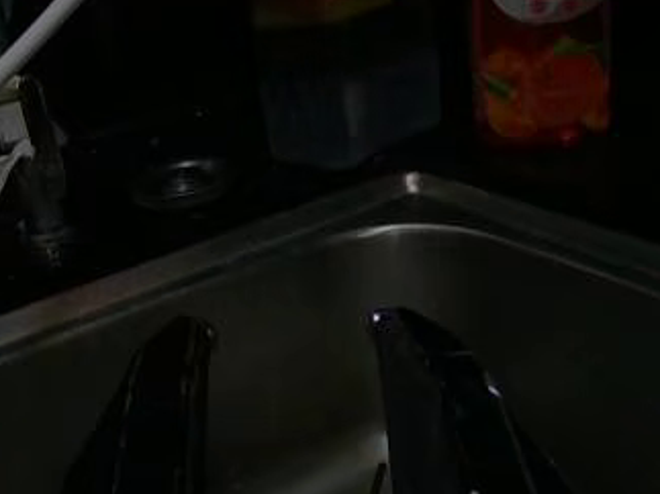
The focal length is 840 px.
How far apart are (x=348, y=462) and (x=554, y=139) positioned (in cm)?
27.7

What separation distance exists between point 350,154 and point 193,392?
0.53m

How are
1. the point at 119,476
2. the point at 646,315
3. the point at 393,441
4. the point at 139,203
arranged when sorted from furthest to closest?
the point at 139,203, the point at 646,315, the point at 393,441, the point at 119,476

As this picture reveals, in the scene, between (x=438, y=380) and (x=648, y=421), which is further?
(x=648, y=421)

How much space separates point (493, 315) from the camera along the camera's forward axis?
22.24 inches

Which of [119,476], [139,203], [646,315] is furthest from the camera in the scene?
[139,203]

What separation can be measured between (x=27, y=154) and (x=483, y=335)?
1.057ft

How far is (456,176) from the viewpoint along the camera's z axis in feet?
1.97

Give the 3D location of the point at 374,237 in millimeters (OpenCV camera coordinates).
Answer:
(30, -7, 583)

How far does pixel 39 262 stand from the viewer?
1.771 ft

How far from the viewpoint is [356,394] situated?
0.62 meters

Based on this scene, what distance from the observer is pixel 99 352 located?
0.51m

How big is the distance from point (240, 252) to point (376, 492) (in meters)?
0.20

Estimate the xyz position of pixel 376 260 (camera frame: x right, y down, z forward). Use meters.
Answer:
(0.031, 0.009, 0.585)

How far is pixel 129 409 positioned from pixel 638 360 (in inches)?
17.47

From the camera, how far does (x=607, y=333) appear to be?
1.624ft

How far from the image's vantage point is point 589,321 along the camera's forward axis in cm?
50.4

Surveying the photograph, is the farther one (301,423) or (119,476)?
(301,423)

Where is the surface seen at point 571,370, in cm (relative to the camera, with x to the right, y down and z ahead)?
(14.5, 7.5, 52.5)

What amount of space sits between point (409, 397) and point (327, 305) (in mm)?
491

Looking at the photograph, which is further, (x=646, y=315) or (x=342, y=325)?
(x=342, y=325)

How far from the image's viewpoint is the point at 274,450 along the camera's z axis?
1.990ft

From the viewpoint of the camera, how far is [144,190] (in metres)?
0.58
